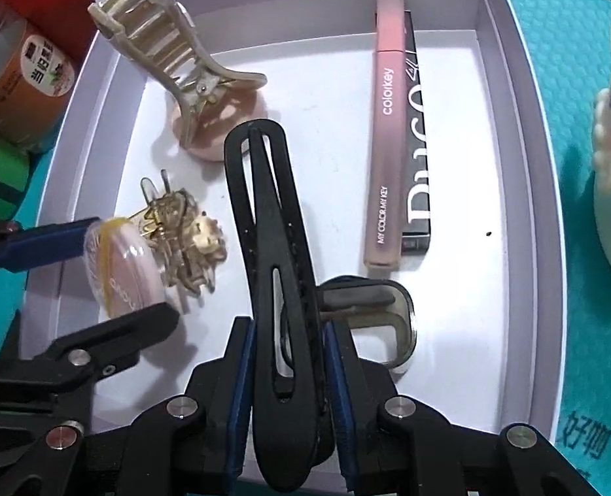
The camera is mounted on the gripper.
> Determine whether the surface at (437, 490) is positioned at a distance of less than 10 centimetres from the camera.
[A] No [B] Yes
[B]
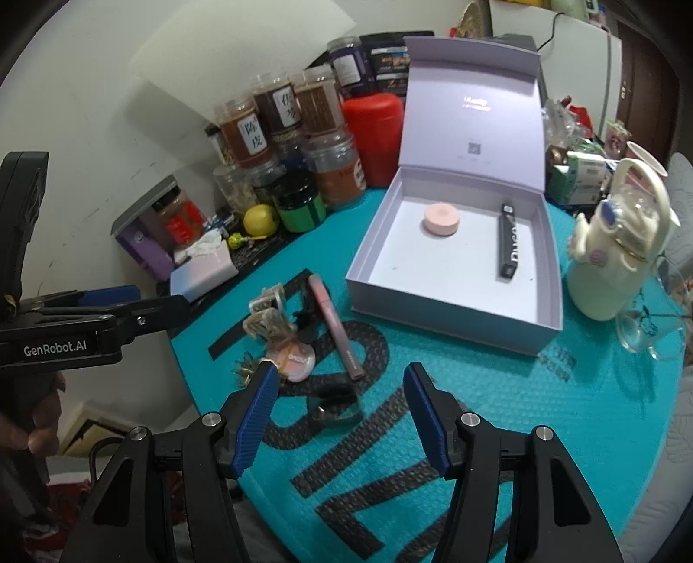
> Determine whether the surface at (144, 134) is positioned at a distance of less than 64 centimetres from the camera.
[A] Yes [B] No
[A]
